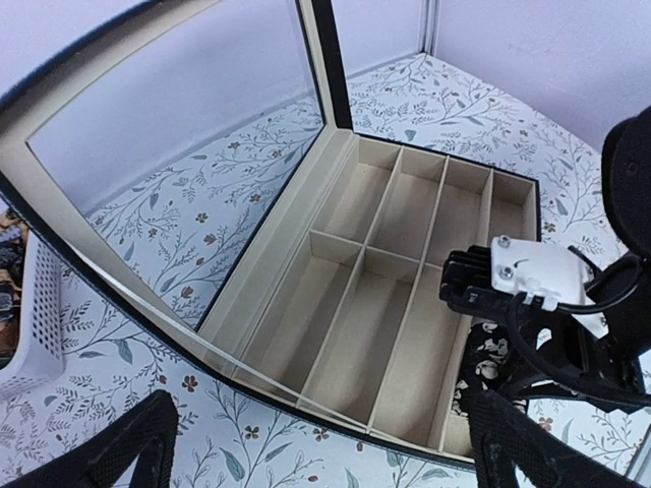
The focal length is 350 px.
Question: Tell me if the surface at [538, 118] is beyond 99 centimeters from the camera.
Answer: no

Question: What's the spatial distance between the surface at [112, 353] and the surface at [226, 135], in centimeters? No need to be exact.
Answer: Somewhere around 37 centimeters.

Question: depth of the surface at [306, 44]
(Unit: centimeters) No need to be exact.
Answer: Roughly 33 centimeters.

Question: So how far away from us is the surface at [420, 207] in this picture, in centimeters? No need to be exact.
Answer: It's about 42 centimeters away.

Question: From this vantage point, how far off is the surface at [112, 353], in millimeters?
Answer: Close to 323 millimeters.

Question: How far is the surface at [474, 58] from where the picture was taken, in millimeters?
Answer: 656 millimeters.

